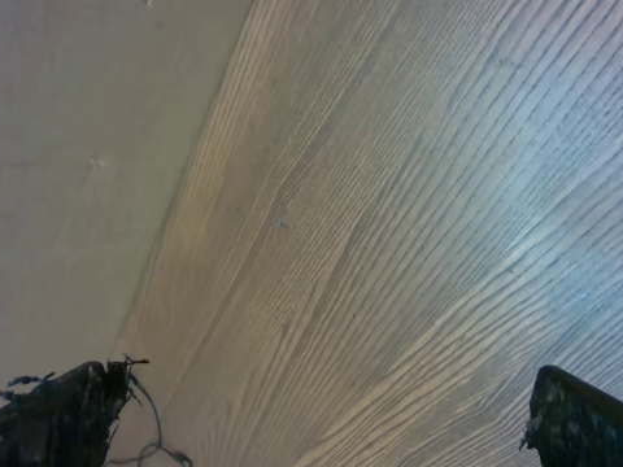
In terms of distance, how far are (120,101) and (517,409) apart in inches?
19.35

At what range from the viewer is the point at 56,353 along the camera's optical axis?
700 mm

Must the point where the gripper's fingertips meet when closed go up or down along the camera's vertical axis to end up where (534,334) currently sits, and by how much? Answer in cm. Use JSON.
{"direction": "down", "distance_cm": 4.6}

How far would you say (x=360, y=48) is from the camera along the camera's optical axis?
393 millimetres

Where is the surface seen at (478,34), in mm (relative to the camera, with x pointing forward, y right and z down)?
(326, 133, -158)

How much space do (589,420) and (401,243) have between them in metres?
0.323

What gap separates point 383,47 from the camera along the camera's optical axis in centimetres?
37.9

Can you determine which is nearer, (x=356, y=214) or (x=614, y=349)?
(x=614, y=349)

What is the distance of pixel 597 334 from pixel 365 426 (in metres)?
0.251

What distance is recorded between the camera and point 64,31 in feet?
1.247

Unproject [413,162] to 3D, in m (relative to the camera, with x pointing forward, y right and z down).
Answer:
(0.375, 0.092, -0.064)

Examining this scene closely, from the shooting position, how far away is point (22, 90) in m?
0.394

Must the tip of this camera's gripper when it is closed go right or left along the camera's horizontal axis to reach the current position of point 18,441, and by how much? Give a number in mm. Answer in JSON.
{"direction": "left", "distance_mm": 49}

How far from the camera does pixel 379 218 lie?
0.405 metres

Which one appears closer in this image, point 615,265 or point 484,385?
point 615,265

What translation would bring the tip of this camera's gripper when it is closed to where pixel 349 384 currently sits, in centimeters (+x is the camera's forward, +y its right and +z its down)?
(36.0, 3.8, 12.9)

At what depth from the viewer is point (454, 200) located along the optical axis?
35.6cm

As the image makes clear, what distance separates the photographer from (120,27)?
1.335ft

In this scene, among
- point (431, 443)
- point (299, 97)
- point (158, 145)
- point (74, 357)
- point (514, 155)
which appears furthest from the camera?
point (74, 357)

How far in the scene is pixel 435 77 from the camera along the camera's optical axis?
0.352 metres

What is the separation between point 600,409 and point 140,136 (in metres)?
0.525

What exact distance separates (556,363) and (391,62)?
28.9cm

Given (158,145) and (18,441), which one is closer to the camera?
(18,441)

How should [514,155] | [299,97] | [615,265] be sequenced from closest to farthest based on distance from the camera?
[615,265] < [514,155] < [299,97]

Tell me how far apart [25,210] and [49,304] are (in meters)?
0.187

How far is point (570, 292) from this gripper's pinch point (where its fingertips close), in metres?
0.288

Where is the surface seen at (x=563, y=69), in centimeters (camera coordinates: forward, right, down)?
(29.3, 18.2, -11.8)
